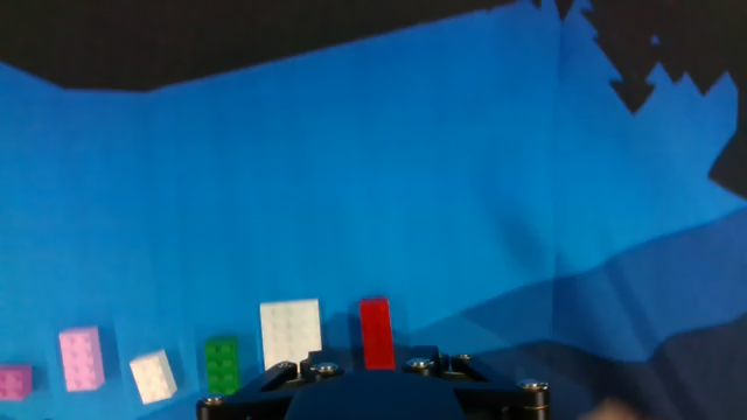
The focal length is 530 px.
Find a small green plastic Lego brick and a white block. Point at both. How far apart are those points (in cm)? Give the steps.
Small green plastic Lego brick: pixel (222, 348), depth: about 28.2 cm
White block: pixel (292, 330), depth: about 28.8 cm
Difference in the image plane: about 3.7 cm
Depth difference = 28.8 - 28.2 = 0.6 cm
Total distance = sqrt(difference in the image plane^2 + depth difference^2) = sqrt(3.7^2 + 0.6^2) = 3.7 cm
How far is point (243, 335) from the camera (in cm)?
29.0
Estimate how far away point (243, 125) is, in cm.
28.1
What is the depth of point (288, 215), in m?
0.286
